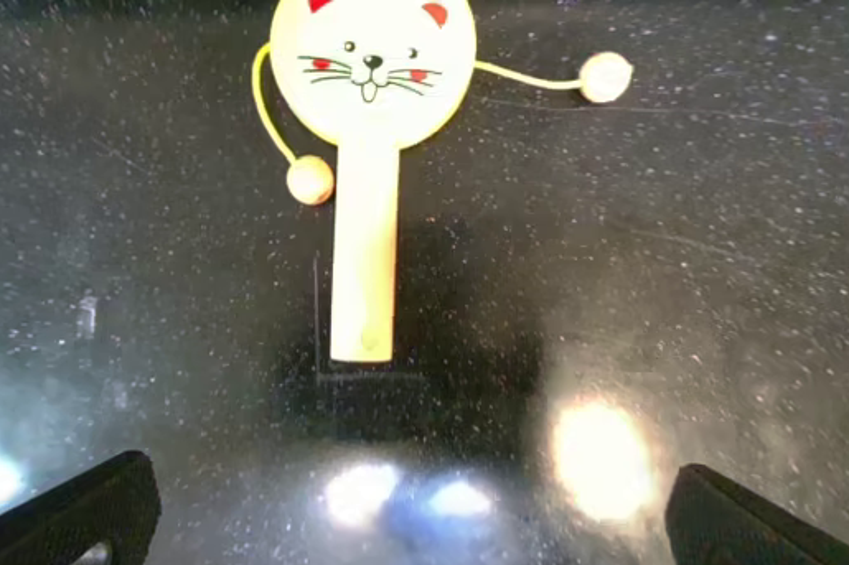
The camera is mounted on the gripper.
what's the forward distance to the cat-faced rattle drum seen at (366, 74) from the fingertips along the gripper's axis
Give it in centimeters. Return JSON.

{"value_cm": 6}

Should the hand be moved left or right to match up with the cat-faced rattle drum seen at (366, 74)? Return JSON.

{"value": "left"}

